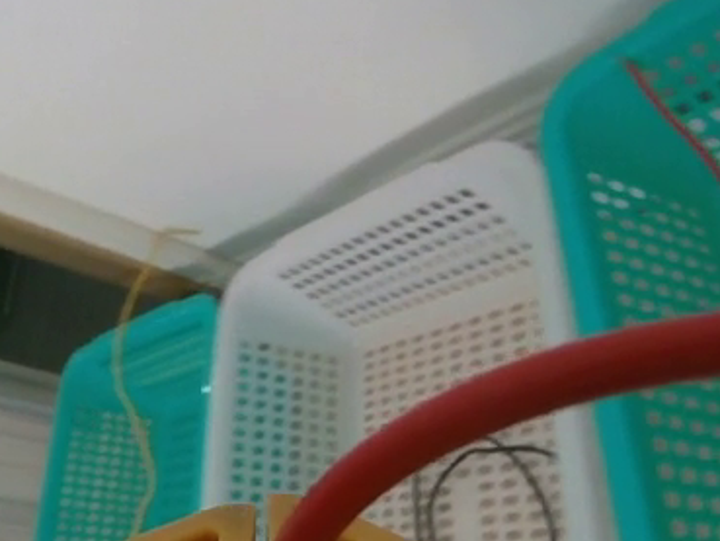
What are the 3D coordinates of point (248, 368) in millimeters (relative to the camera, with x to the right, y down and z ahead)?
(-79, 68, 537)

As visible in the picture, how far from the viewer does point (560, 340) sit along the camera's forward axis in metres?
0.347

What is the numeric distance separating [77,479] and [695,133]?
57.9cm

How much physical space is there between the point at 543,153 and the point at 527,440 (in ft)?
0.560

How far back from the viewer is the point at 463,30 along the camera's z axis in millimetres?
451

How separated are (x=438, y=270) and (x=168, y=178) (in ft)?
0.800

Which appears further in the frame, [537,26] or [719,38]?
[537,26]

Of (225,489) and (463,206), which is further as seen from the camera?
(225,489)

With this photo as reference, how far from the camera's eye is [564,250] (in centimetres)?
36.0

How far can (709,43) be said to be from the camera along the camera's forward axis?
362 mm

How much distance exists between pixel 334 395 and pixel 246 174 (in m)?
0.185

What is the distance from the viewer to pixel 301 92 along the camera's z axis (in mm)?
504

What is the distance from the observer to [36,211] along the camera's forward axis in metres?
0.657

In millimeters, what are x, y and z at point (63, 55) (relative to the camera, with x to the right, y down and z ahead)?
(-187, -136, 462)

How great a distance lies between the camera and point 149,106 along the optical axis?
516 millimetres

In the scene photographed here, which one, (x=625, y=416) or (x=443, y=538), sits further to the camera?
(x=443, y=538)

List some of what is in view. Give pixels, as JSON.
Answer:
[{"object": "red cable", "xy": [576, 372]}]

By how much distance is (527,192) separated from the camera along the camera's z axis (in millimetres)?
388
